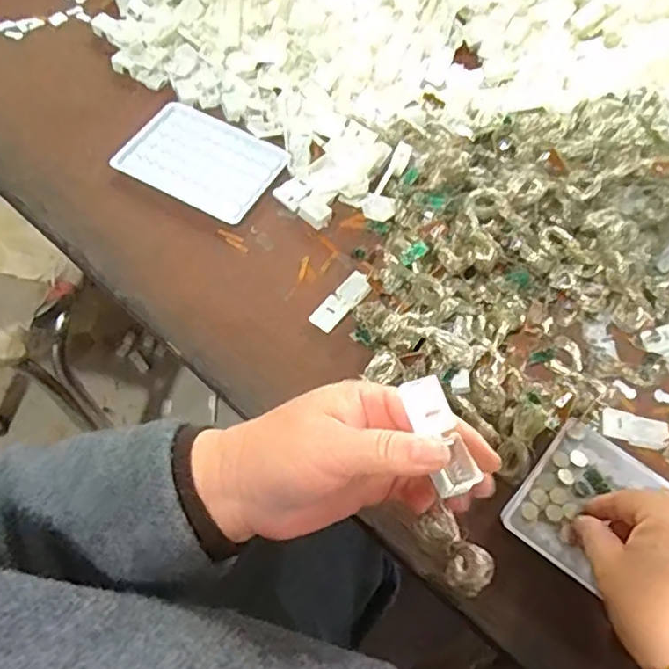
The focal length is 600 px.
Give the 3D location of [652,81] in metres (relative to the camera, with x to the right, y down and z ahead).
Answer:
(0.271, -0.216, 0.526)

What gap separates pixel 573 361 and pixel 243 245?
0.908ft

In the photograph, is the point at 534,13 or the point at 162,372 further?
the point at 162,372

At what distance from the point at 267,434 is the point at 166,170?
1.105ft

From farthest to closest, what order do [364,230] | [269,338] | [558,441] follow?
[364,230], [269,338], [558,441]

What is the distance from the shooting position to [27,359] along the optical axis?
77.3cm

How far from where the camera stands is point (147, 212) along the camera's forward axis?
52.2 centimetres

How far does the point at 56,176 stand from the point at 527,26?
47.2cm

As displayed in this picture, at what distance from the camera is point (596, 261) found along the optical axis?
1.463 feet

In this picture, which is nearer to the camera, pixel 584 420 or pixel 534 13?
pixel 584 420

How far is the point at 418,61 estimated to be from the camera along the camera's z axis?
59.1cm

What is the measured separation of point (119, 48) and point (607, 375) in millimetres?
545

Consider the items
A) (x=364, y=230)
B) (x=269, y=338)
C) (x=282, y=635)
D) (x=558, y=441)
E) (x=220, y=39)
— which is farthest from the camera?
(x=220, y=39)

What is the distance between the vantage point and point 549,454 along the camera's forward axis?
0.41 metres

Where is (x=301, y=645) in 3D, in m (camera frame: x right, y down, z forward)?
(-0.016, 0.152, 0.287)

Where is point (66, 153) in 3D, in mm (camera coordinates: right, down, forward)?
(-247, -166, 555)

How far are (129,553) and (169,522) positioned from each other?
0.092 feet

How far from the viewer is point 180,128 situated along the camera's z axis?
56.0 centimetres

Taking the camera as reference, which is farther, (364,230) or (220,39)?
(220,39)

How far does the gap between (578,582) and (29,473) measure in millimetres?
329

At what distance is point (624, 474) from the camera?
39.8 cm

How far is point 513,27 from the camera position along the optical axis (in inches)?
24.08

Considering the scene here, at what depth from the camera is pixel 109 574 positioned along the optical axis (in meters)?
0.30
